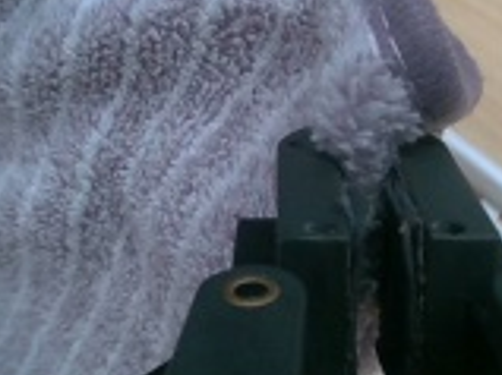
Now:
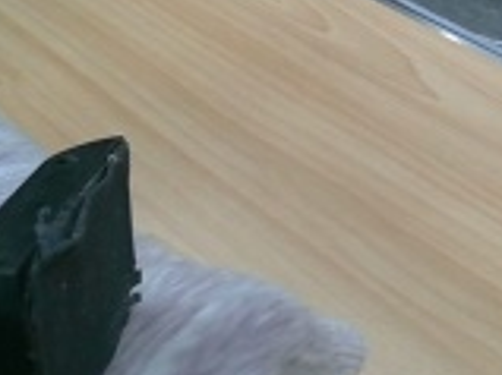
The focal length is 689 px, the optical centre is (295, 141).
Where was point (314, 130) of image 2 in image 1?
out of view
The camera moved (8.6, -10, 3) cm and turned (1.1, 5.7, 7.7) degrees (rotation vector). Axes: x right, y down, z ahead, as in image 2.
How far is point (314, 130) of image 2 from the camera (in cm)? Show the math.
In image 1: out of view, so can't triangulate
Depth by eye ≈ 37.9 cm
